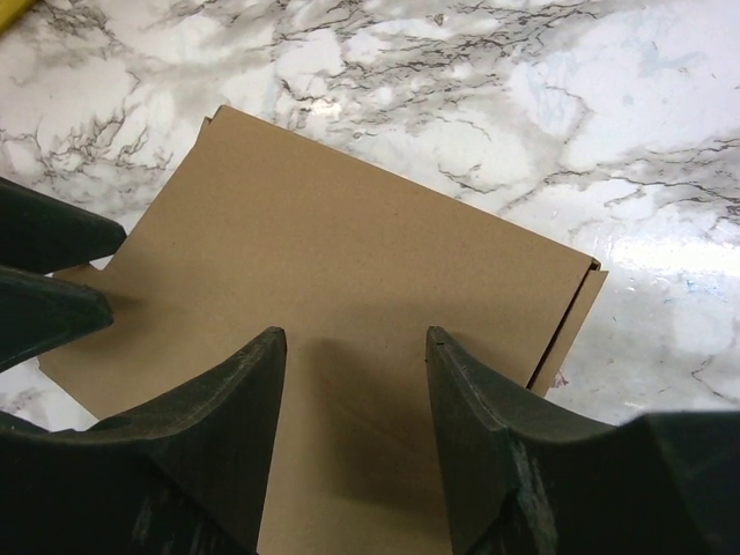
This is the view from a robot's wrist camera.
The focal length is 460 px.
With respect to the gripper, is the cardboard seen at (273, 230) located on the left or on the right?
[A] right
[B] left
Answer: B
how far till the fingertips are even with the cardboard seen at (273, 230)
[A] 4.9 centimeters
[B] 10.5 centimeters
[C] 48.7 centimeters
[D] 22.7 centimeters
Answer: A
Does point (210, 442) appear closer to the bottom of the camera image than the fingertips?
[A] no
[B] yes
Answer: B
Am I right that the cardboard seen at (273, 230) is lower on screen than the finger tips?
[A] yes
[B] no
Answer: B
